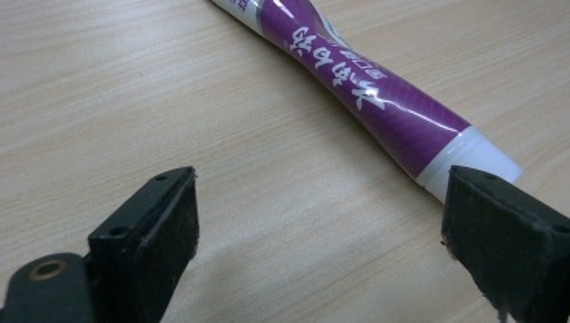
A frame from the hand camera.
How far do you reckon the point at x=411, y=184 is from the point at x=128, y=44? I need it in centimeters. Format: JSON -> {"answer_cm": 16.1}
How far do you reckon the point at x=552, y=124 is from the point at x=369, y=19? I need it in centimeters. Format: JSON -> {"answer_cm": 11.0}
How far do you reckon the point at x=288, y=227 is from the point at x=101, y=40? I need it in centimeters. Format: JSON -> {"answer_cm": 14.5}
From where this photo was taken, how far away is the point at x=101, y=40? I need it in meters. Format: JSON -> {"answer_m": 0.183}
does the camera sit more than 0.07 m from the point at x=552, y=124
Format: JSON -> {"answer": true}
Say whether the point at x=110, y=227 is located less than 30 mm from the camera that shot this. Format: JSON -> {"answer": false}
